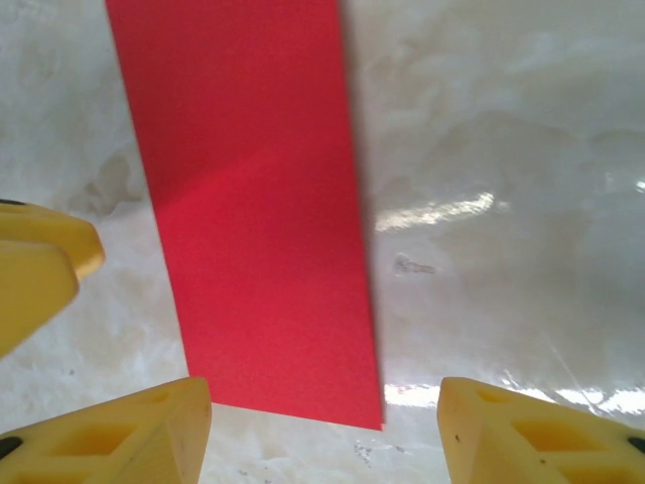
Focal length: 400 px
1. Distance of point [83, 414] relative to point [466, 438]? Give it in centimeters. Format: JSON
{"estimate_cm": 7.2}
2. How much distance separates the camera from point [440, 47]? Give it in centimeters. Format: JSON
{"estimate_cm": 12.3}
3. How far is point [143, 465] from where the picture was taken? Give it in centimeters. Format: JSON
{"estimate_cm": 6.2}
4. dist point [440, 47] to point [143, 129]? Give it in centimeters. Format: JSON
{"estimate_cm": 13.9}
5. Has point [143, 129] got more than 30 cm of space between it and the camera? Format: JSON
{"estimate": false}
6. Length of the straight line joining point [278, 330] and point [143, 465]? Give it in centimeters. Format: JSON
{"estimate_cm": 10.5}
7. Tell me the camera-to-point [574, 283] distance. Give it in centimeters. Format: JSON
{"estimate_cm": 11.5}
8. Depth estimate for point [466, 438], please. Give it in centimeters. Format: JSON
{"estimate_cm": 7.6}
